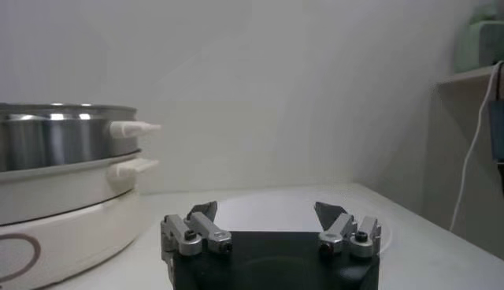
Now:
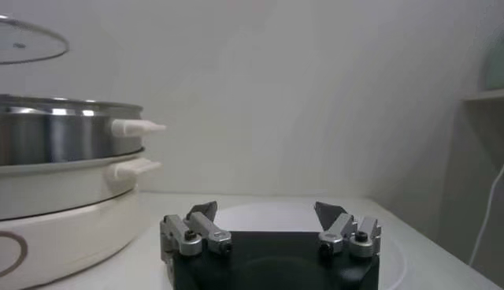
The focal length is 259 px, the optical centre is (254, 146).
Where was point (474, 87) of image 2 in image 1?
[447, 70]
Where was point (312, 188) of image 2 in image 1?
[303, 177]
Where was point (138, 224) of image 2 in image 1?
[139, 222]
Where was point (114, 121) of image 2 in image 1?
[112, 123]
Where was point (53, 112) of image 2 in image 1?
[52, 117]
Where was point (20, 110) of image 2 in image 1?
[20, 117]
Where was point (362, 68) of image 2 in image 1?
[343, 58]
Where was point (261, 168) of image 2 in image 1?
[252, 161]
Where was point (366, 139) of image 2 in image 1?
[351, 125]
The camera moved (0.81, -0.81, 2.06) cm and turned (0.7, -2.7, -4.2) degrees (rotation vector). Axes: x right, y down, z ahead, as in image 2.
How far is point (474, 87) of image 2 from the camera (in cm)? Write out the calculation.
Same point in image 1: (447, 70)
Lens distortion: small
With the camera's turn undone = (447, 70) rotated by (-0.7, 2.7, 4.2) degrees = (471, 86)
Parallax in x = 471 − 474 = -3 px, too small to triangulate
Depth by eye ≈ 69.6 cm
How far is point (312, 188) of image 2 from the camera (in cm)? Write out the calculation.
Same point in image 1: (303, 177)
Lens distortion: small
With the camera's turn undone = (303, 177) rotated by (-0.7, 2.7, 4.2) degrees = (313, 185)
Parallax in y = 185 − 188 = -3 px, too small to triangulate
Depth by eye ≈ 72.0 cm
